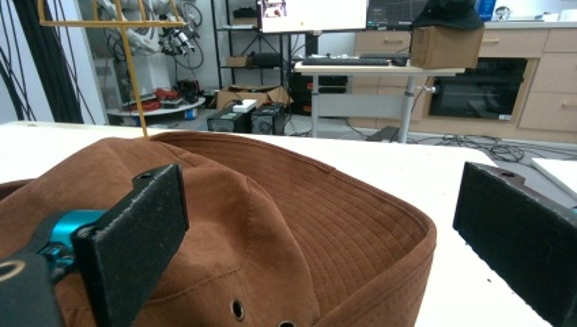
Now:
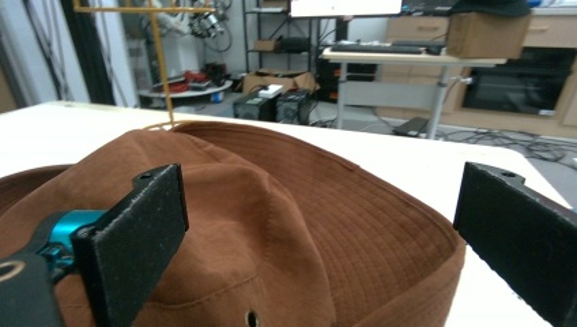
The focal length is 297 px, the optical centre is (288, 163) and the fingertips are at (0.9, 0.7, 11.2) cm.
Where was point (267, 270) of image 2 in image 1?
[249, 267]
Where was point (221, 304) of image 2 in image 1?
[206, 294]
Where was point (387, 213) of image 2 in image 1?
[363, 210]
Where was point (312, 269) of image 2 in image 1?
[293, 261]
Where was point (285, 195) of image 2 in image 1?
[263, 194]
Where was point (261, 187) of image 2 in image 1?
[240, 187]
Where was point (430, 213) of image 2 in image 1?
[403, 206]
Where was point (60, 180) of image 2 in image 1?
[32, 186]
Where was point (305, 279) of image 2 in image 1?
[287, 273]
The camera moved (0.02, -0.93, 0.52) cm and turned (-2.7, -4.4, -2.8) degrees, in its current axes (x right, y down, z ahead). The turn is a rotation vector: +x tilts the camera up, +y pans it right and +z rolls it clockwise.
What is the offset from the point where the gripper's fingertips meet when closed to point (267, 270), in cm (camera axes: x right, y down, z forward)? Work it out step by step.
In image 1: (249, 267)
Lens distortion: small
With the camera's turn undone = (249, 267) rotated by (2.7, 4.4, 2.8) degrees = (268, 249)
Parallax in y = 249 − 270 = -21 px
Pixels from centre = 249 − 163 = 86 px
Depth = (focal length × move down − pixels from centre × move ahead) ÷ parallax = (297 × (-0.93) − 86 × 0.52) ÷ (-21) = (-276.21 − 44.72) ÷ (-21) = -320.93 ÷ (-21) = 15.3 cm
Right of the camera = (x − centre x) × depth ÷ focal length = (267 − 288) × 15.3 ÷ 297 = -1.1 cm
Down from the camera = (y − centre y) × depth ÷ focal length = (270 − 163) × 15.3 ÷ 297 = 5.5 cm
Offset = (right, down, depth) − fingertips = (-1.1, 5.5, 15.3) − (0.9, 0.7, 11.2) = (-2.0, 4.8, 4.1) cm
Would closing now pinch that exact spot? no
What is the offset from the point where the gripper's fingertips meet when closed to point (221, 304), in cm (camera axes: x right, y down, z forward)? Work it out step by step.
In image 1: (206, 294)
Lens distortion: small
With the camera's turn undone = (206, 294) rotated by (2.7, 4.4, 2.8) degrees = (226, 272)
Parallax in y = 272 − 304 = -32 px
Pixels from centre = 272 − 163 = 109 px
Depth = (focal length × move down − pixels from centre × move ahead) ÷ parallax = (297 × (-0.93) − 109 × 0.52) ÷ (-32) = (-276.21 − 56.68) ÷ (-32) = -332.89 ÷ (-32) = 10.4 cm
Right of the camera = (x − centre x) × depth ÷ focal length = (221 − 288) × 10.4 ÷ 297 = -2.3 cm
Down from the camera = (y − centre y) × depth ÷ focal length = (304 − 163) × 10.4 ÷ 297 = 4.9 cm
Offset = (right, down, depth) − fingertips = (-2.3, 4.9, 10.4) − (0.9, 0.7, 11.2) = (-3.2, 4.2, -0.8) cm
Would closing now pinch that exact spot? no
